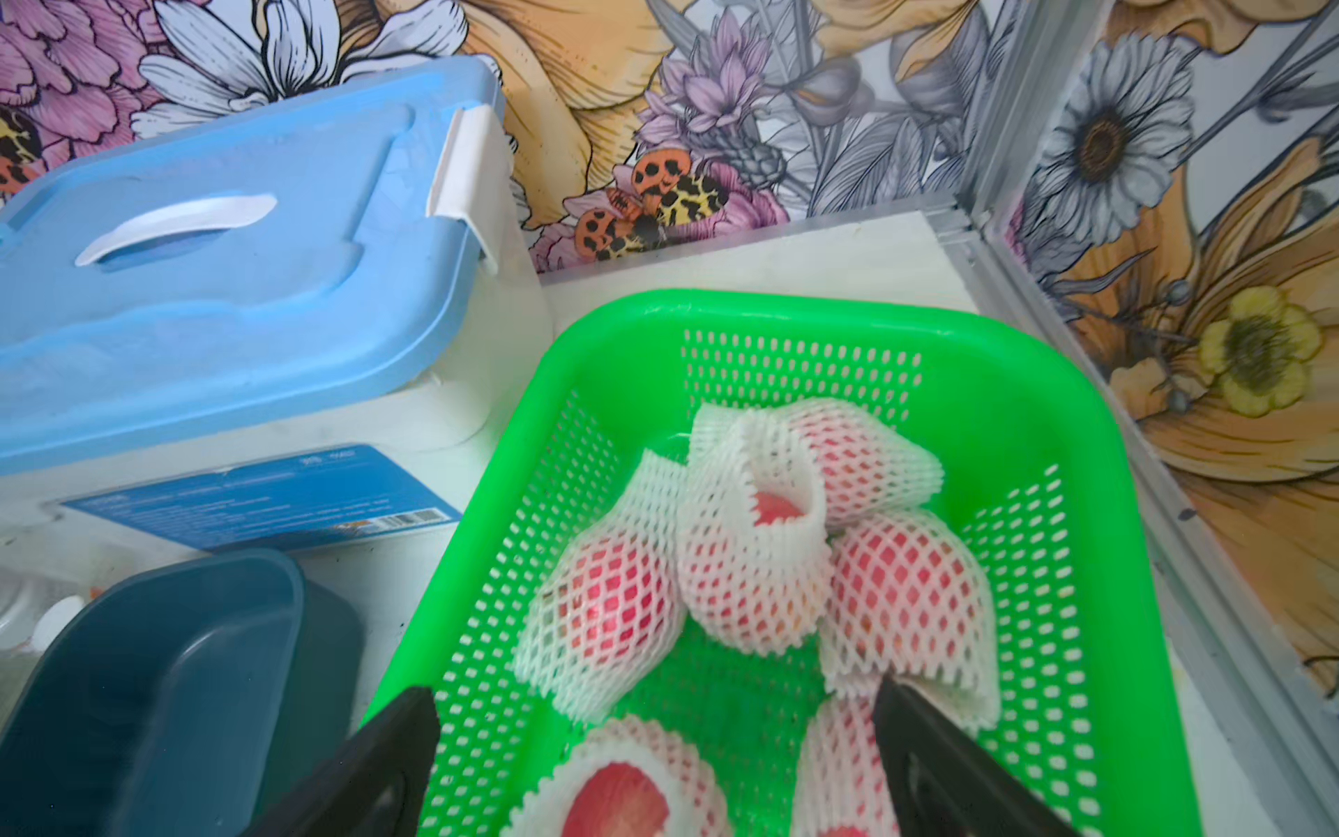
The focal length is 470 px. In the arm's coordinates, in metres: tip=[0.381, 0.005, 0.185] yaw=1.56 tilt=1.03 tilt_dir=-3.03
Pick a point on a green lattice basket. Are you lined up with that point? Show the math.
Green lattice basket: pixel (1029, 406)
Spot straight below the gripper: (726, 733)
Error right in the image ≈ 0.149 m
Error up in the image ≈ 0.117 m
Image right, in the arm's axes = (cos(yaw), sin(yaw)) = (cos(1.56), sin(1.56)) = (0.011, 1.000)
Image up, in the arm's axes = (-sin(yaw), cos(yaw)) = (-1.000, 0.011)
Move = error right × image right + error up × image up = 0.149 × (0.011, 1.000) + 0.117 × (-1.000, 0.011) = (-0.115, 0.150) m
New position = tip + move = (0.381, 0.005) + (-0.115, 0.150) = (0.266, 0.155) m
Length of the move = √((-0.115)² + 0.150²) = 0.189 m
Lined up (within 0.02 m)? 0.189 ≥ 0.02, so no
